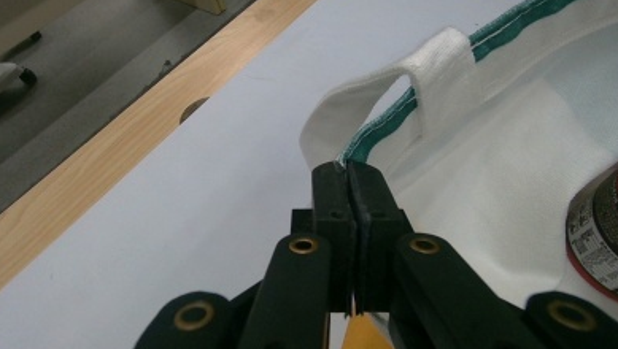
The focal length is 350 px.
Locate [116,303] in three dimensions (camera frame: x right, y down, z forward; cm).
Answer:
(-12.6, 8.5, 22.5)

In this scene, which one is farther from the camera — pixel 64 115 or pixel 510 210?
pixel 64 115

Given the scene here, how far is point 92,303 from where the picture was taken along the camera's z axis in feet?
0.747

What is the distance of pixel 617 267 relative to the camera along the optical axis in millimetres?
158

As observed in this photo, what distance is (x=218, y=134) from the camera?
286 millimetres

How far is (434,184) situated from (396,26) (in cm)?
20.2

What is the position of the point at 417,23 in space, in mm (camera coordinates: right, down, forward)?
(100, -140, 316)

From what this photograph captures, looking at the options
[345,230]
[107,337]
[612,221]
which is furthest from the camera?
[107,337]

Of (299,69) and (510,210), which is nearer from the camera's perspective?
(510,210)

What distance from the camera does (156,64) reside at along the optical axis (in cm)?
136.1

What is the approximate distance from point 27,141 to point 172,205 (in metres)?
1.376

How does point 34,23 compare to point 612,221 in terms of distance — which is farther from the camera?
point 34,23

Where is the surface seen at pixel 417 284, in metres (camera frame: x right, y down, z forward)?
(0.019, 0.020, 0.062)

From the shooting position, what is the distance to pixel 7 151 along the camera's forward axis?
1.250 m

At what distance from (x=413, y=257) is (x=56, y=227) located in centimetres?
32.3

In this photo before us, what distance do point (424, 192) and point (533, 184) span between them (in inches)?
2.59

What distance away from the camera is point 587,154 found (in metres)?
0.186

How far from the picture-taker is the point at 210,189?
0.258 m

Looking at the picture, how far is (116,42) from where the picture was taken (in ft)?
4.882

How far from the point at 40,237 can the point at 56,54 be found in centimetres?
164.1

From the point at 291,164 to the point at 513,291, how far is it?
0.523 feet

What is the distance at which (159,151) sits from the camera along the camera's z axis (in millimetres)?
288

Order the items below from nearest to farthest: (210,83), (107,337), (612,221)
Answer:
(612,221) → (107,337) → (210,83)
